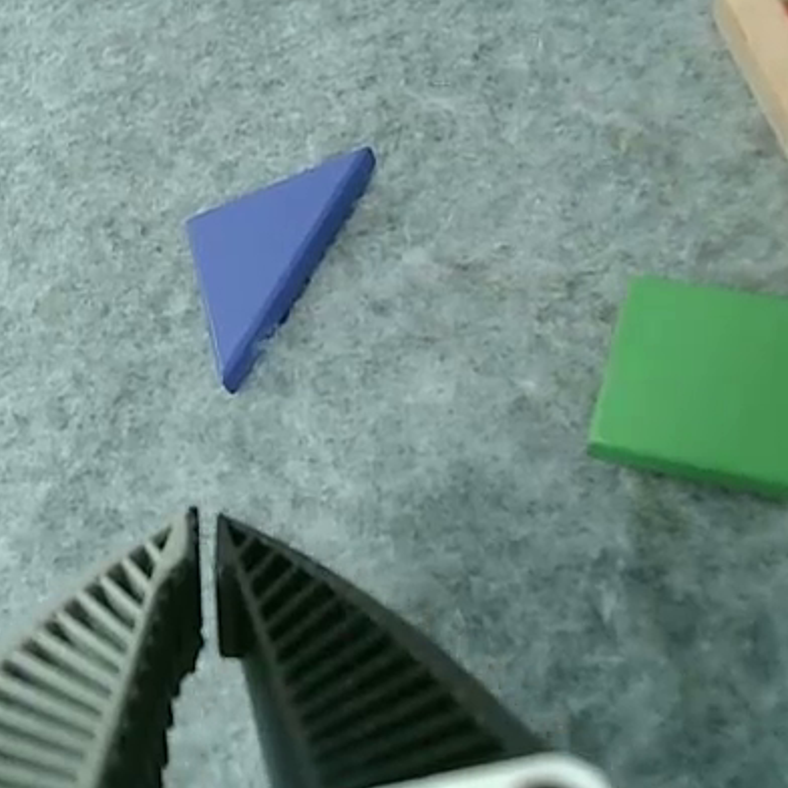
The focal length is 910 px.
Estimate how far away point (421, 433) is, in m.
0.179
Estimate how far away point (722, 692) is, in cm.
14.7
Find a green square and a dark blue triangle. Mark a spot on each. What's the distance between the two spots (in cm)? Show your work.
Green square: at (714, 386), depth ~ 15.7 cm
Dark blue triangle: at (274, 260), depth ~ 20.2 cm
Offset across the image ~ 8.0 cm
Depth offset = 20.2 - 15.7 = 4.5 cm
Distance = sqrt(offset across the image**2 + depth offset**2) = sqrt(8.0**2 + 4.5**2) = 9.2 cm
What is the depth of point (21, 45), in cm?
26.3
